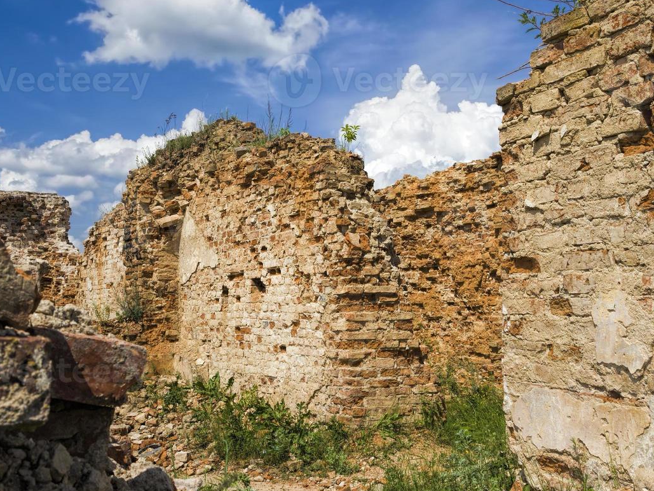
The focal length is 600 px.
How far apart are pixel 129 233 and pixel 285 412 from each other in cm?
571

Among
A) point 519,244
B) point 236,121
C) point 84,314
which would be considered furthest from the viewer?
point 236,121

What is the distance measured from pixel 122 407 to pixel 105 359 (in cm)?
654

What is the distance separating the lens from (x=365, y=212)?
725 centimetres

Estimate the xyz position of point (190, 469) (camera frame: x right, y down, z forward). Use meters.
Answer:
(-1.47, 2.40, 6.51)

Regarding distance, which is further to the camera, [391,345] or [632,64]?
[391,345]

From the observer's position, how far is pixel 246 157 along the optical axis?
28.2 feet

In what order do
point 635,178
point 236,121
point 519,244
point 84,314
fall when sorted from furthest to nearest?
1. point 236,121
2. point 519,244
3. point 635,178
4. point 84,314

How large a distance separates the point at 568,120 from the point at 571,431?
2052 millimetres

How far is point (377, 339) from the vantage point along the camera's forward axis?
22.4ft

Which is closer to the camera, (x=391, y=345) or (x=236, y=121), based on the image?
(x=391, y=345)

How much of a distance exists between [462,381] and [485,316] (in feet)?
3.15

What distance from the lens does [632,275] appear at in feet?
11.8

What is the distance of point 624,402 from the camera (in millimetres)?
3576

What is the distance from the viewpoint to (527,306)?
13.9ft

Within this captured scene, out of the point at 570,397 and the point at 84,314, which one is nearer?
the point at 84,314

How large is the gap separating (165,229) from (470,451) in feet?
23.2

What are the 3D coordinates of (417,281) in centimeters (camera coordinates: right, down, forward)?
(140, 56, 934)

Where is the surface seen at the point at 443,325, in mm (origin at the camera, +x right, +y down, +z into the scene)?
(1725, 1192, 8920)

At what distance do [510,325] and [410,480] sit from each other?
64.7 inches

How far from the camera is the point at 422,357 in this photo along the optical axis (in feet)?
23.7

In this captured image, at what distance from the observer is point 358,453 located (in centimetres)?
623

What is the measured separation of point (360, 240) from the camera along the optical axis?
6963mm
